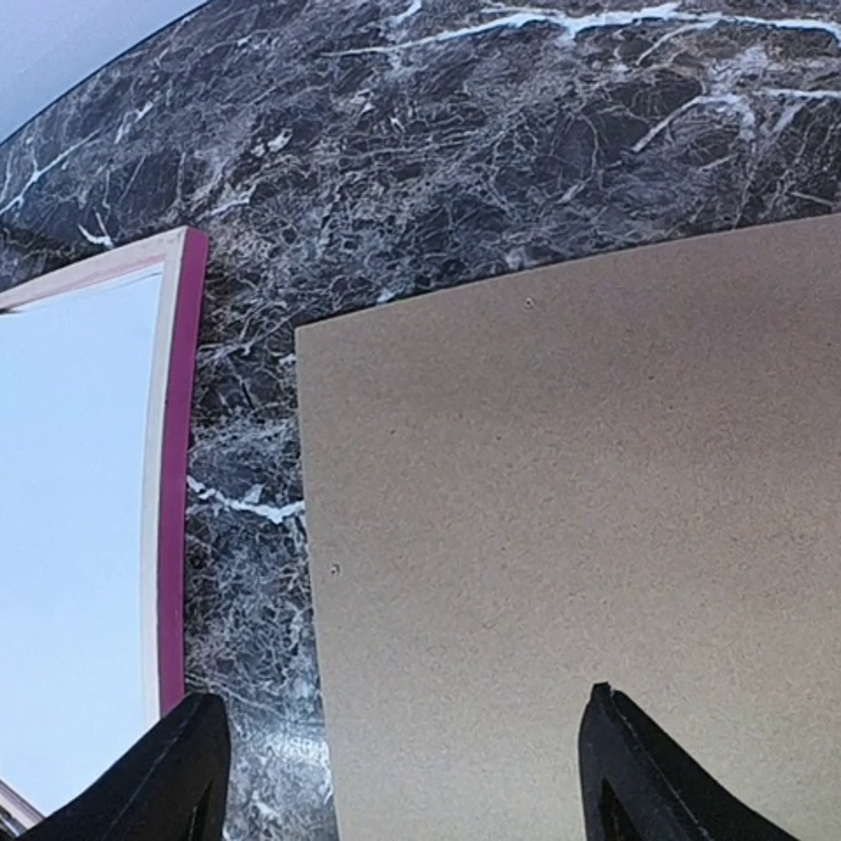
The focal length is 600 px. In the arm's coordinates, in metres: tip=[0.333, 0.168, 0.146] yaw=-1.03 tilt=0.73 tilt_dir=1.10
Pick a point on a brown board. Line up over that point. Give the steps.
Brown board: pixel (673, 472)
Going straight down, the gripper lands at: (558, 609)
Error right in the picture ~ 0.045 m
Error up in the picture ~ 0.049 m
Picture right, in the arm's axes = (cos(yaw), sin(yaw)) = (cos(-1.03), sin(-1.03)) = (0.515, -0.857)
Picture up, in the arm's axes = (-sin(yaw), cos(yaw)) = (0.857, 0.515)
Move = error right * picture right + error up * picture up = 0.045 * (0.515, -0.857) + 0.049 * (0.857, 0.515) = (0.065, -0.013) m
Goal = tip + move = (0.333, 0.168) + (0.065, -0.013) = (0.398, 0.155) m
Distance to move = sqrt(0.065**2 + (-0.013)**2) = 0.066 m
Already lined up (within 0.02 m)? 0.066 >= 0.02, so no
